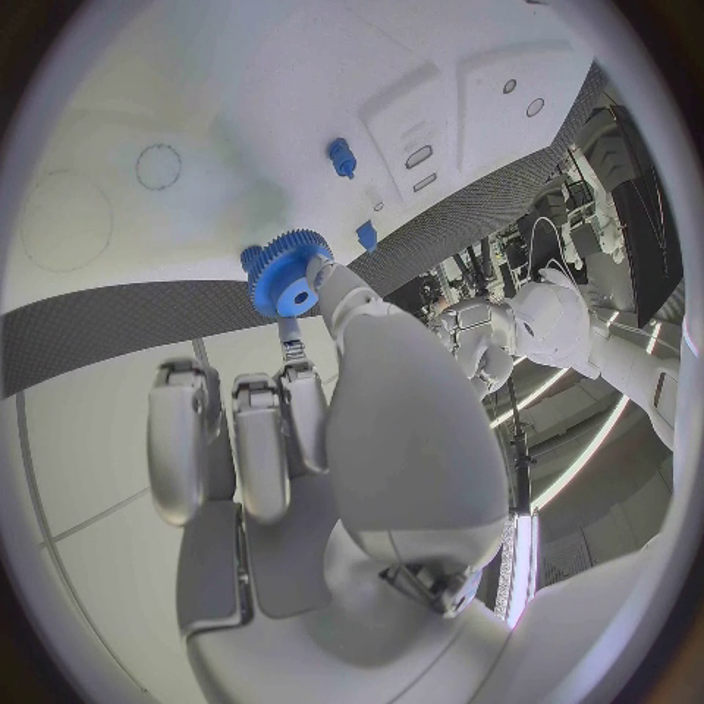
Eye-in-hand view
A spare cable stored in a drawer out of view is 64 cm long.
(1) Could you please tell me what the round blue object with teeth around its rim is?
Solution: A gear
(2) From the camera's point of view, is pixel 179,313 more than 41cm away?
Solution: No.
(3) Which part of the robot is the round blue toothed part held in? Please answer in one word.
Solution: Hand
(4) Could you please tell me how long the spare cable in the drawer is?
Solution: 64 cm
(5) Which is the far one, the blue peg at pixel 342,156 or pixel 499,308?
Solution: Pixel 499,308.
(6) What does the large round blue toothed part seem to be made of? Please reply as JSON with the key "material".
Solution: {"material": "plastic"}
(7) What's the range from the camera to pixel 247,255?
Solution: Approximately 15.2cm.
